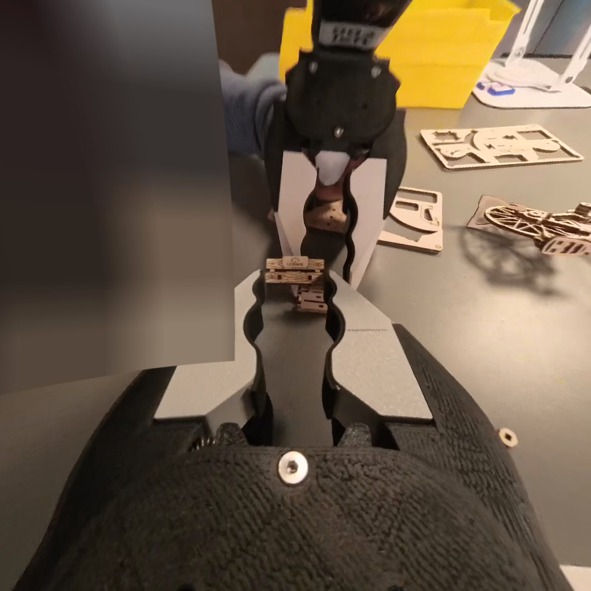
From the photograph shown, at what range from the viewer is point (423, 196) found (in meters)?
0.265

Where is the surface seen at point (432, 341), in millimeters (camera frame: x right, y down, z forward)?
(96, 32, 174)

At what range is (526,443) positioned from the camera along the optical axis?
0.138 m

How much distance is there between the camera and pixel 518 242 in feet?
0.733

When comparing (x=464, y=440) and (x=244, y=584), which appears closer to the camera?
(x=244, y=584)

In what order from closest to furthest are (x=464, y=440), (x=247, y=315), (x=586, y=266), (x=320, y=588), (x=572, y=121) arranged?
(x=320, y=588) < (x=464, y=440) < (x=247, y=315) < (x=586, y=266) < (x=572, y=121)

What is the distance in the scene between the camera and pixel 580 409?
0.481 ft

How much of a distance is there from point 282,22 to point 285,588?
2973 millimetres

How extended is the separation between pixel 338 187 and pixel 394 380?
0.190 meters

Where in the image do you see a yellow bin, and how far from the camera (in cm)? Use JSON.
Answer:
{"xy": [432, 57], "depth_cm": 33.4}

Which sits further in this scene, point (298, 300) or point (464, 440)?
point (298, 300)

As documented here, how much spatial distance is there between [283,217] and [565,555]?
0.228 metres

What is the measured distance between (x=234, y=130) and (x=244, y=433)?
0.290m

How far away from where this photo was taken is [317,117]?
0.536 ft

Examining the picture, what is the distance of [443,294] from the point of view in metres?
0.196

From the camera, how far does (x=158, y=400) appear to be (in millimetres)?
67

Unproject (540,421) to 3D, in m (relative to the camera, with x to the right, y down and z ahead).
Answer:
(0.142, 0.073, 0.144)

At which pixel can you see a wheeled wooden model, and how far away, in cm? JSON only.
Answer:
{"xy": [537, 223], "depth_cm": 20.3}

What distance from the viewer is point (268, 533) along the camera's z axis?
42 millimetres
